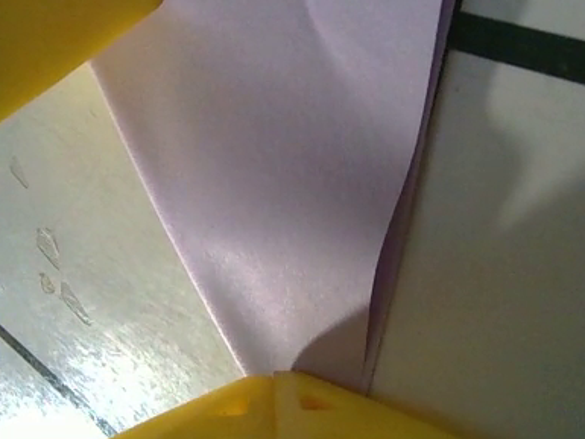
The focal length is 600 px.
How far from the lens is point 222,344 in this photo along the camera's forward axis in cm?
10.2

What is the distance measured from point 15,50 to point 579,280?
0.067m

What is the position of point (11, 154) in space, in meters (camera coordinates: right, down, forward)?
(-0.061, -0.014, 0.126)

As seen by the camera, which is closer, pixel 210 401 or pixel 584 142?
pixel 584 142

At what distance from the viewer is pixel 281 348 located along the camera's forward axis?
9.3 centimetres

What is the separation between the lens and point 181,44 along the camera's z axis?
87 millimetres

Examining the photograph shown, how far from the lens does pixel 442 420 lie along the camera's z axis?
80mm

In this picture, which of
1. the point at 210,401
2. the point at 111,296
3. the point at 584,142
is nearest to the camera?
the point at 584,142

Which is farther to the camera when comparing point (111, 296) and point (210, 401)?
point (111, 296)

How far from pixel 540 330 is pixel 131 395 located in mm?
86

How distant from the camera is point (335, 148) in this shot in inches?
3.02

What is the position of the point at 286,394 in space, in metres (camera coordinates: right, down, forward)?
(-0.001, 0.024, 0.082)

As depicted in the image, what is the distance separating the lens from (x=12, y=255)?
0.456 ft

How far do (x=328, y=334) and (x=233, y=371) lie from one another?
0.024 m

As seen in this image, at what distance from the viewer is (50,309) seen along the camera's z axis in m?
0.135

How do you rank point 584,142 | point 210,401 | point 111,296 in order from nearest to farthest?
point 584,142 < point 210,401 < point 111,296

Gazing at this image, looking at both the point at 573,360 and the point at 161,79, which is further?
the point at 161,79

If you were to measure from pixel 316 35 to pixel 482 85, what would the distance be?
21mm

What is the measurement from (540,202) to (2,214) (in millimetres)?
119

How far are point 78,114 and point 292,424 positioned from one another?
68mm

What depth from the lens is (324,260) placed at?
0.083 m

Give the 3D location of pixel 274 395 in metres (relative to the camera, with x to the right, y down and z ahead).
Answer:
(-0.003, 0.024, 0.083)

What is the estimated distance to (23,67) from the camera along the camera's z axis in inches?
2.66
